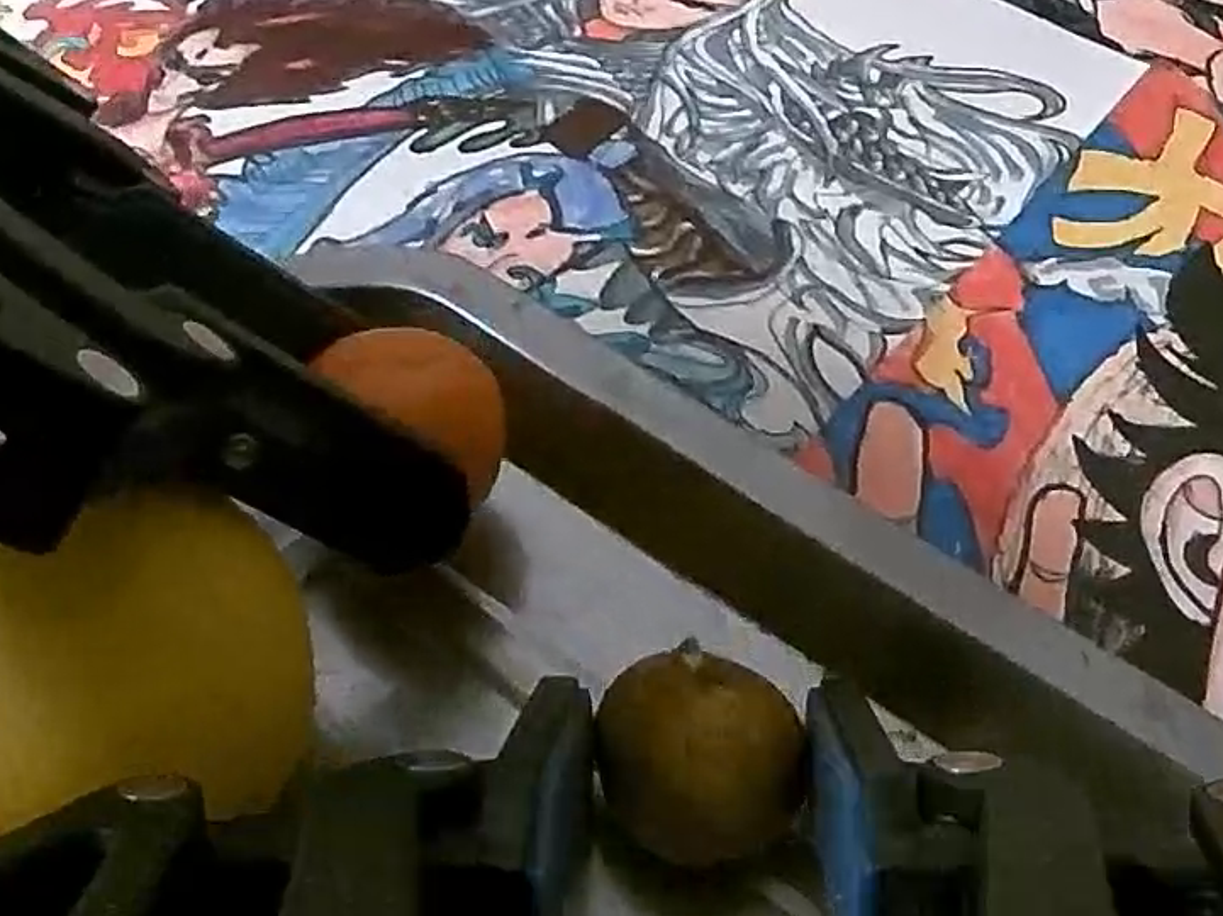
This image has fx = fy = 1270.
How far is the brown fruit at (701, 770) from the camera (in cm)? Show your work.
Actual span ≈ 2.7 cm
Opposite edges: (701, 645), (701, 877)
Span in the image = 877 − 645 = 232 px
Distance = focal length × actual span / span in the image = 1270 × 2.7 / 232 = 14.8 cm
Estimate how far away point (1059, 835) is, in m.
0.09
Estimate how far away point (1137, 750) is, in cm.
16.4
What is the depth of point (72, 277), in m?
0.12
